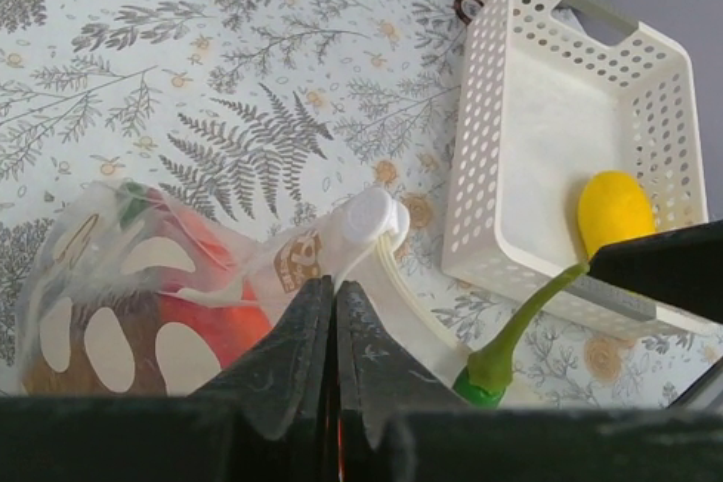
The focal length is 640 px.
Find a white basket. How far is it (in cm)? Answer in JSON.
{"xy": [575, 104], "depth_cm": 63.9}
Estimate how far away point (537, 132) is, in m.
0.600
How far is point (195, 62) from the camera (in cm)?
47.6
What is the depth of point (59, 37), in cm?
43.8
